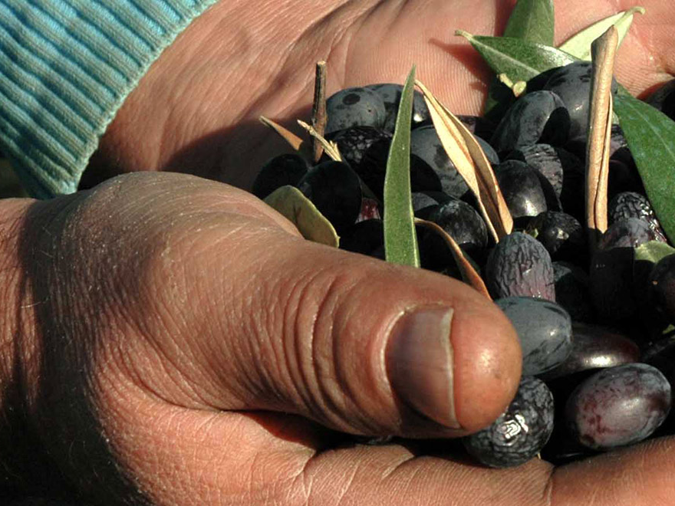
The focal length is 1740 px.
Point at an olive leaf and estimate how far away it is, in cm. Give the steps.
Position in the image: (600, 136)
Opposite edges: (594, 240), (609, 27)
Apparent size = √((609 - 594)² + (240 - 27)²) = 214 px
Actual size ≈ 3.9 cm
Depth = focal length · actual size / apparent size = 1740 · 3.9 / 214 = 31.7 cm
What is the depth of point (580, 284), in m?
0.31
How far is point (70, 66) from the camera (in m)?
0.44
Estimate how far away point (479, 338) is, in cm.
26.0
